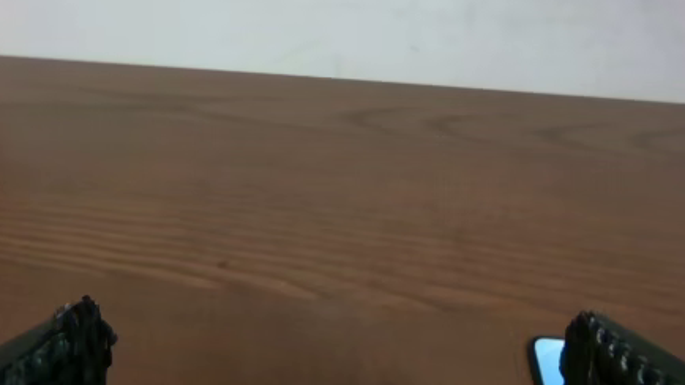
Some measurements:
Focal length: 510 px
Report the depth value at pixel (x=502, y=49). Pixel (x=502, y=49) sits about 0.576 m away.
How far off is pixel (x=37, y=65) from whoever took this picture? 0.617 m, roughly.
Depth to pixel (x=374, y=382), please. Close to 0.282 m.
Report the depth value at pixel (x=655, y=316). Maybe 0.327 m.
